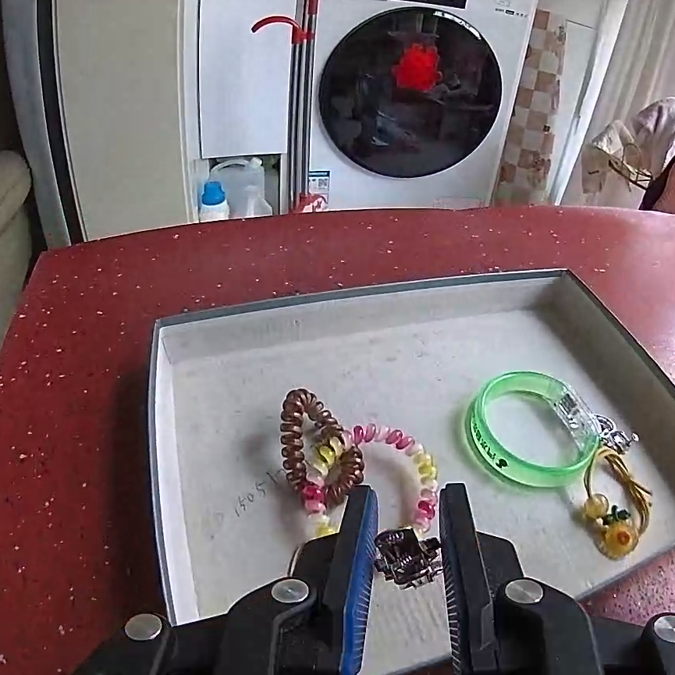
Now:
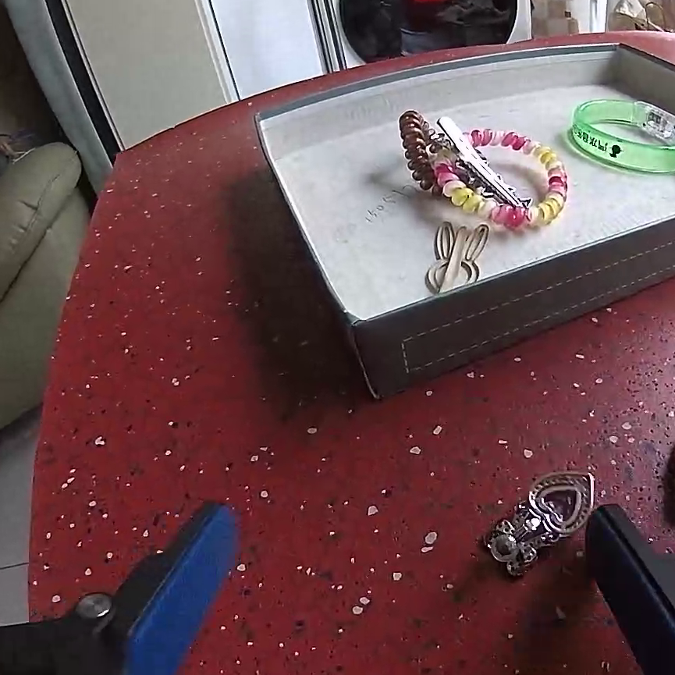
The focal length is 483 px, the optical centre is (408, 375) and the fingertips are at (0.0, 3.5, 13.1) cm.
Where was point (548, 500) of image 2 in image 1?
out of view
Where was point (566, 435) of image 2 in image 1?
out of view
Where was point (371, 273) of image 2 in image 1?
[224, 593]
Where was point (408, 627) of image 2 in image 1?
out of view
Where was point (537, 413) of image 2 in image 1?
out of view
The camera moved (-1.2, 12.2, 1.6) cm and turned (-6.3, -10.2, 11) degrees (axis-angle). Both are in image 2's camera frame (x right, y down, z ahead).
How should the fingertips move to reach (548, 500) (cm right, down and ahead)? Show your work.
Same point in image 1: out of view, so can't triangulate
Depth by eye ≈ 12.3 cm
Right of the camera ≈ 3.8 cm
Down from the camera ≈ 3.4 cm
Offset = (right, down, depth) - fingertips = (3.8, 3.4, 12.3) - (0.0, 3.5, 13.1) = (3.8, -0.1, -0.8) cm
Between the fingers? maybe
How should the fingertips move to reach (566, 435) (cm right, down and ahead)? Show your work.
Same point in image 1: out of view, so can't triangulate
Depth by eye ≈ 13.9 cm
Right of the camera ≈ 4.8 cm
Down from the camera ≈ 1.8 cm
Offset = (right, down, depth) - fingertips = (4.8, 1.8, 13.9) - (0.0, 3.5, 13.1) = (4.8, -1.7, 0.8) cm
Between the fingers? maybe
